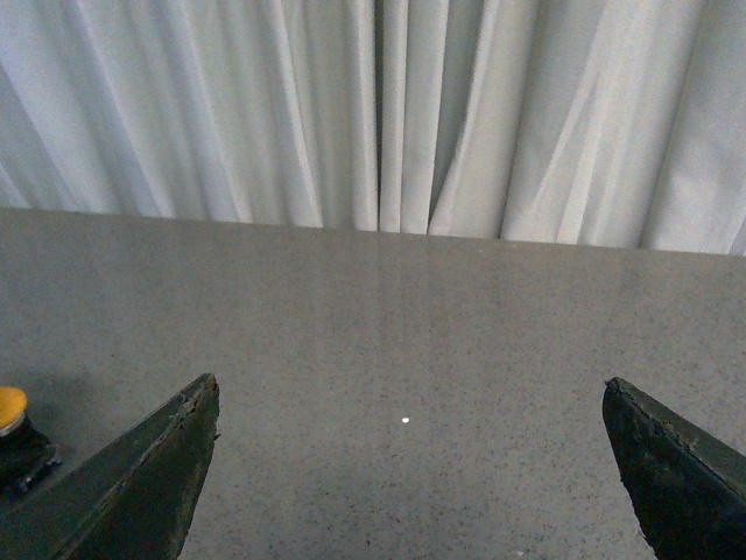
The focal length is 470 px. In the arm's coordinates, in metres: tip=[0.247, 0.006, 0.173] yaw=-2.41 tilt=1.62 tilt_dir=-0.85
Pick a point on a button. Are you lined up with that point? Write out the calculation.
Button: at (11, 407)
Going straight down, the gripper lands: below the image
Gap right in the image: about -0.272 m
Gap up in the image: about 0.174 m
Image right, in the arm's axes = (cos(yaw), sin(yaw)) = (cos(-2.41), sin(-2.41)) = (-0.744, -0.668)
Image up, in the arm's axes = (-sin(yaw), cos(yaw)) = (0.668, -0.744)
Move = gap right * image right + gap up * image up = -0.272 * (-0.744, -0.668) + 0.174 * (0.668, -0.744) = (0.319, 0.052) m
Target = tip + move = (0.247, 0.006) + (0.319, 0.052) = (0.566, 0.058) m
Length of the move = sqrt(0.319^2 + 0.052^2) = 0.323 m
Lined up (within 0.02 m)? 0.323 >= 0.02, so no
